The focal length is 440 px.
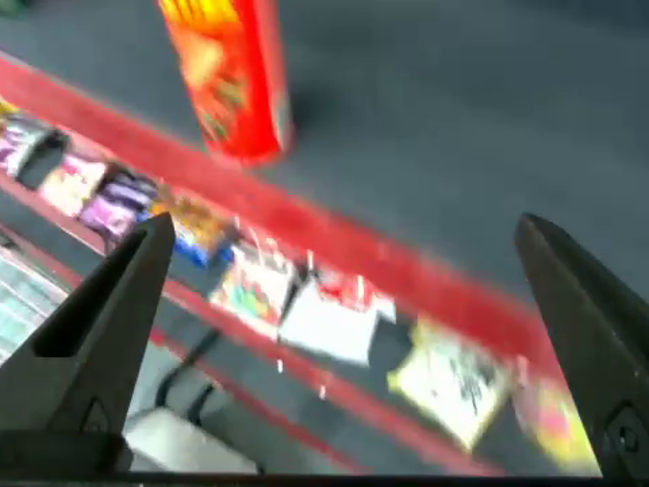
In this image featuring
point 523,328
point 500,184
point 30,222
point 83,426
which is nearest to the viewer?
point 83,426

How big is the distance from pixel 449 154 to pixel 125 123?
24.9 cm

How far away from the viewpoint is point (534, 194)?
0.299m

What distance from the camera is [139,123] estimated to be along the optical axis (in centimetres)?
34.4

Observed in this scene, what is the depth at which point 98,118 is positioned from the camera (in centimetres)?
35.9

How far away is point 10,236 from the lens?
50.67 inches

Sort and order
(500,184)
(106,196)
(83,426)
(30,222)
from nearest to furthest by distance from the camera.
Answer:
1. (83,426)
2. (500,184)
3. (106,196)
4. (30,222)

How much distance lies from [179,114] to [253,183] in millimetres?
99

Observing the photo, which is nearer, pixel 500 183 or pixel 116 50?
pixel 500 183

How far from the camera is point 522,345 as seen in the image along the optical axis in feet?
0.847

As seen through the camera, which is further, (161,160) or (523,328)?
(161,160)

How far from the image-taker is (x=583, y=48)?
1.253 feet

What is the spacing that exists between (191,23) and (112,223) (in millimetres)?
657

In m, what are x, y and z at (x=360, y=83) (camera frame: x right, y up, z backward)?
(0.030, 0.130, -0.364)

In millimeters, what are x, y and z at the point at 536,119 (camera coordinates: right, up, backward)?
(158, 92, -337)

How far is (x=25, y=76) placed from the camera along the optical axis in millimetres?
388

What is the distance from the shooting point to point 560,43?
0.386 m

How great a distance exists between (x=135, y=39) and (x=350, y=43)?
19.8 centimetres

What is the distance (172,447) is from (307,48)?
82.1 cm

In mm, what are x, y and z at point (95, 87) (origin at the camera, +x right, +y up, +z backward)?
(-192, 131, -369)

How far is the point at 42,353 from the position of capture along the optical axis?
78 millimetres

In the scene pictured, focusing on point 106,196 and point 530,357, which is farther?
point 106,196

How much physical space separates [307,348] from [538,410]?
318 mm
